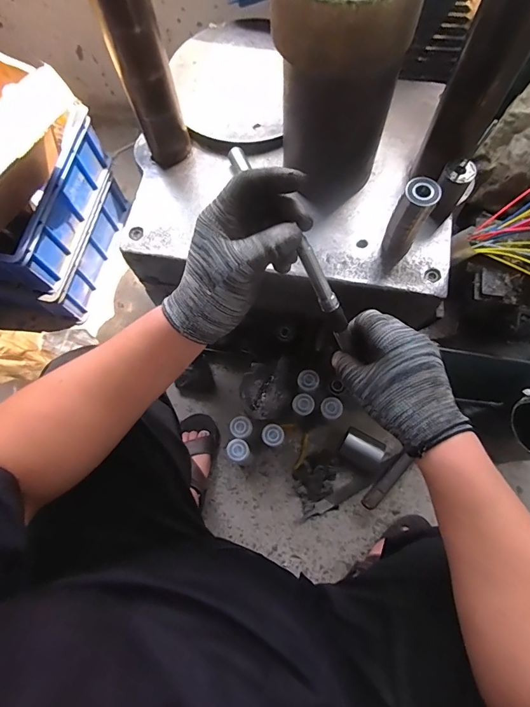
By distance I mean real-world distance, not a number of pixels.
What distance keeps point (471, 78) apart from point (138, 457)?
0.554 metres

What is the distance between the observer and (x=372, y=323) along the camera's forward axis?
37.4 cm

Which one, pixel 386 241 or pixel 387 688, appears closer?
pixel 387 688

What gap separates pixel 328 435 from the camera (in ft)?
2.911

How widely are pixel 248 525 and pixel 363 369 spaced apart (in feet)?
1.965

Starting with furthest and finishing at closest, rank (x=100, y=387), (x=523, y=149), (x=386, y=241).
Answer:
(x=523, y=149)
(x=386, y=241)
(x=100, y=387)

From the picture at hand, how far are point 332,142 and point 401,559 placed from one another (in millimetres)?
496

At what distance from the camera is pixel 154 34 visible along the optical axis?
0.445 metres

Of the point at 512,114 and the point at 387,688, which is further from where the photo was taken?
the point at 512,114

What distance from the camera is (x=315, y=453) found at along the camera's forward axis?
869mm

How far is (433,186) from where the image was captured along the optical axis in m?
0.434

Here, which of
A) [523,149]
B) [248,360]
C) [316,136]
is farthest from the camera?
[248,360]

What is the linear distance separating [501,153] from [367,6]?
419 mm

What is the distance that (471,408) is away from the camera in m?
0.909

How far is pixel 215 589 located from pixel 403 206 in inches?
18.13

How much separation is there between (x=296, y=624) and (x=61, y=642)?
20.1 centimetres

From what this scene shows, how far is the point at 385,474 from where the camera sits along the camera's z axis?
31.98 inches

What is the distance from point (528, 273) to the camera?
0.579 m

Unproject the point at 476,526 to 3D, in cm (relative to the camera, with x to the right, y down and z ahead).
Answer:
(16.8, 13.8, 30.9)

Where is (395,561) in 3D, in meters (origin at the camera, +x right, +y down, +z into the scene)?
(0.149, 0.236, 0.442)

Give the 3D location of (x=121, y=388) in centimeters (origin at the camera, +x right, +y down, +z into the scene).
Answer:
(-13.2, 3.2, 35.6)

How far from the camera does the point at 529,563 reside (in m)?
0.297

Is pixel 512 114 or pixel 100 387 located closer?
pixel 100 387
